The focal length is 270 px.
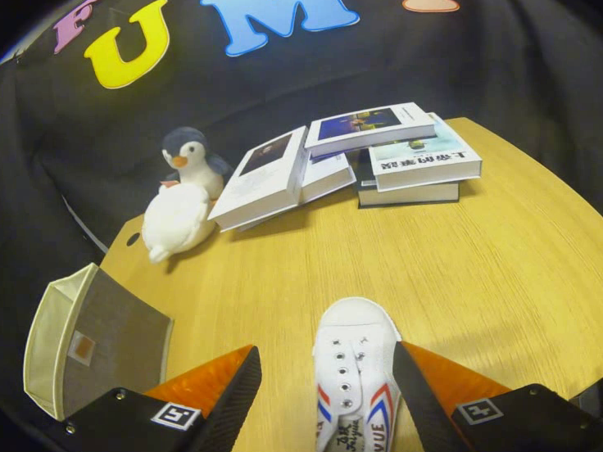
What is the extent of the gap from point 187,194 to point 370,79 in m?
0.561

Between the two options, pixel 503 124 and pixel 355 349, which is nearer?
pixel 355 349

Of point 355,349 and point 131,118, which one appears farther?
point 131,118

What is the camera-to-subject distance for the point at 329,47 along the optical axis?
54.5 cm

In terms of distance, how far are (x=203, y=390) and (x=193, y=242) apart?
0.442 metres

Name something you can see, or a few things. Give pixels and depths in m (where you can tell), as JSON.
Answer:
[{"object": "white canvas shoe", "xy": [356, 400], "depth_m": 0.169}, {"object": "wooden table", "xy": [489, 283], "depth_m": 0.246}, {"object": "white plush toy", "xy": [174, 222], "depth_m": 0.472}, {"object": "beige fabric storage box", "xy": [97, 341]}, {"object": "plush penguin", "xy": [191, 156], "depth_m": 0.525}]

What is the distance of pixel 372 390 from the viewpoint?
6.79 inches

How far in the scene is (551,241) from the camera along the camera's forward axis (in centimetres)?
23.7

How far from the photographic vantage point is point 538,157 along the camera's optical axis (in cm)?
54.2

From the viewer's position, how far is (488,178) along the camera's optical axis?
370 mm

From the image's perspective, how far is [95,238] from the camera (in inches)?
37.44

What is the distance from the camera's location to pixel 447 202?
368 mm

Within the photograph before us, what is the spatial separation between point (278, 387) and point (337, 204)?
0.340 metres

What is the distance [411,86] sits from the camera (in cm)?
60.1

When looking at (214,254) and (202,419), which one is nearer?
(202,419)

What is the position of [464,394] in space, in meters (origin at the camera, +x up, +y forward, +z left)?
(-0.074, 0.069, -0.062)

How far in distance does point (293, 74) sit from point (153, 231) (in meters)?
0.551

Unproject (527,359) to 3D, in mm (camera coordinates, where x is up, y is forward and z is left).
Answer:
(-149, 161, -222)
